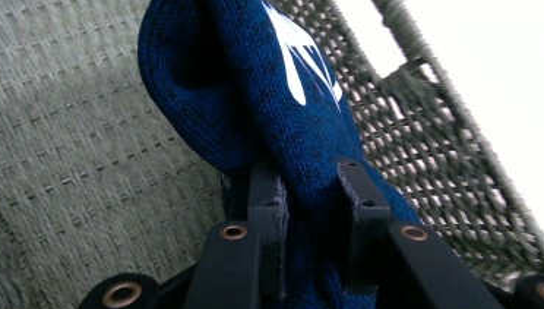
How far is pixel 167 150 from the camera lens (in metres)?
0.24

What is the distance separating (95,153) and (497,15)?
48.5 cm

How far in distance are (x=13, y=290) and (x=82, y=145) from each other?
0.10 metres

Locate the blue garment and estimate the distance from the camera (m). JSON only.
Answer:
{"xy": [246, 82], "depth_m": 0.091}

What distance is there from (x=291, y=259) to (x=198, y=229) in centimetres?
15.3

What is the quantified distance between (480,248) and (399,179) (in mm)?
72

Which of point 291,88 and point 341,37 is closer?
point 291,88

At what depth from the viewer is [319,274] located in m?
0.09

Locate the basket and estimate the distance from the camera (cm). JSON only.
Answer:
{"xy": [60, 133], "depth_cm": 22.0}

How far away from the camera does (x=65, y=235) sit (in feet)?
0.68

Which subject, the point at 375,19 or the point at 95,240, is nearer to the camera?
the point at 95,240

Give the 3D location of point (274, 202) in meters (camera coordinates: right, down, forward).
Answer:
(0.001, 0.012, 0.080)

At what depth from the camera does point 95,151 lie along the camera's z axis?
0.22m

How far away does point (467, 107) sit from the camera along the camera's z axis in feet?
0.59

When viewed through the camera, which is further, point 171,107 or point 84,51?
point 84,51

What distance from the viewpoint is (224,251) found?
0.06 m

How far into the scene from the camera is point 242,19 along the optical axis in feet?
0.30

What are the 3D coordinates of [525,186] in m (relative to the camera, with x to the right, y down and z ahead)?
(0.285, 0.036, 0.348)

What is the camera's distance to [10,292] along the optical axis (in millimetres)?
190
